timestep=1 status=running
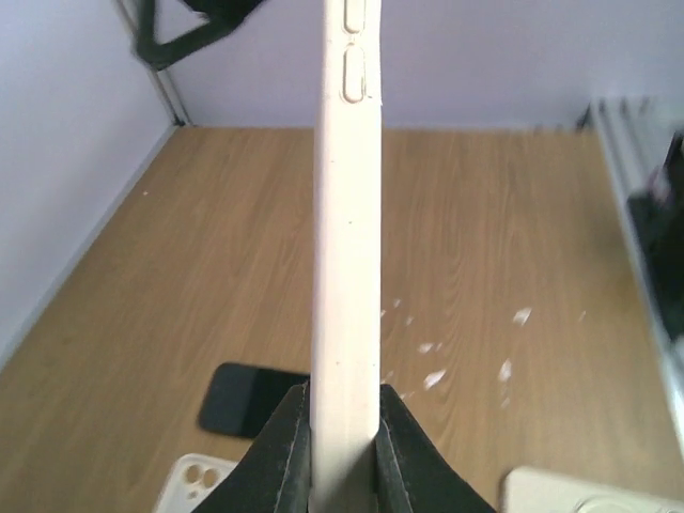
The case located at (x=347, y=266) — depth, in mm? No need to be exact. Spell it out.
Seventy-four millimetres.
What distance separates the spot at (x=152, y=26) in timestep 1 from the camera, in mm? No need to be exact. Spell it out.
Two hundred nineteen millimetres.
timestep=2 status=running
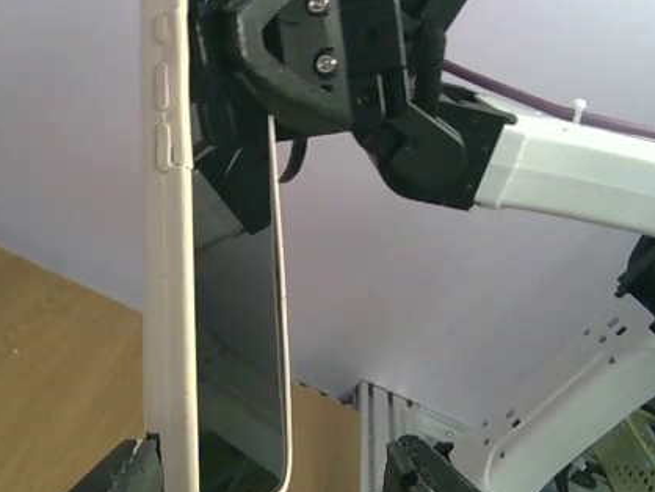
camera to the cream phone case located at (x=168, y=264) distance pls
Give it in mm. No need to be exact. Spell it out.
One hundred twenty-nine millimetres.
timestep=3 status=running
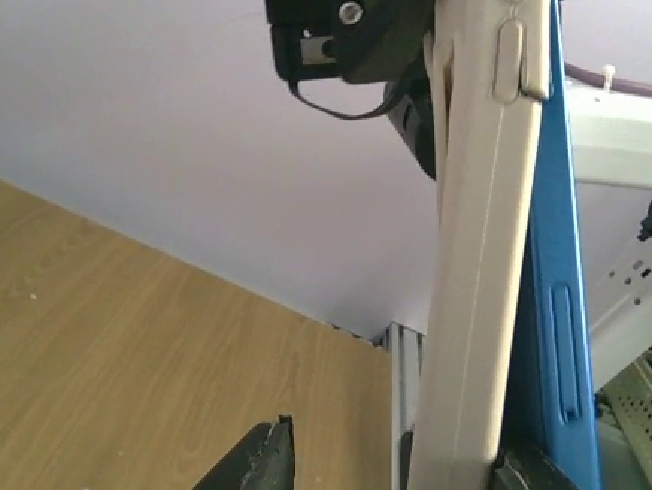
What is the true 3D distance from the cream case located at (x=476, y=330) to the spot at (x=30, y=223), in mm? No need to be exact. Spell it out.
Six hundred eighty-eight millimetres.
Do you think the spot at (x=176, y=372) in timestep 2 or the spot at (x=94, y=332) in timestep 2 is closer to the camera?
The spot at (x=176, y=372) in timestep 2.
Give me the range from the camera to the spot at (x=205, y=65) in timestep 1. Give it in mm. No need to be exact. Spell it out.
Seven hundred twenty-nine millimetres.
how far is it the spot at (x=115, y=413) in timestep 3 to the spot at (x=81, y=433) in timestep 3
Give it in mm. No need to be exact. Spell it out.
Thirty-five millimetres.
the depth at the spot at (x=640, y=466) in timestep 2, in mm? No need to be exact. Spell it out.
Eight hundred sixty-two millimetres.
